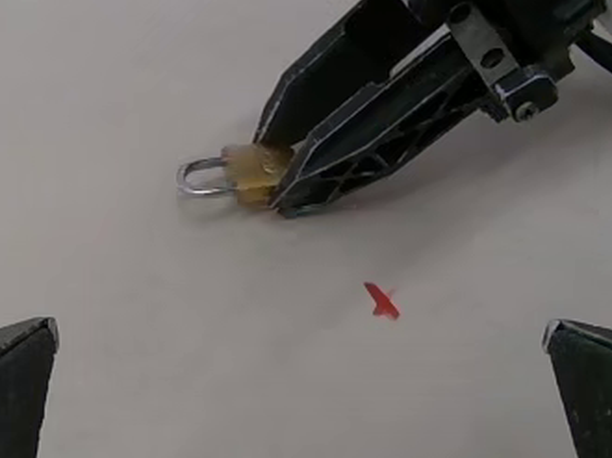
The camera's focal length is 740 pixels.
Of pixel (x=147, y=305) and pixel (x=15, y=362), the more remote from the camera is pixel (x=147, y=305).
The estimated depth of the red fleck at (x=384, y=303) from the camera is 21.1 centimetres.
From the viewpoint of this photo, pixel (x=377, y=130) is 21.3 centimetres away.
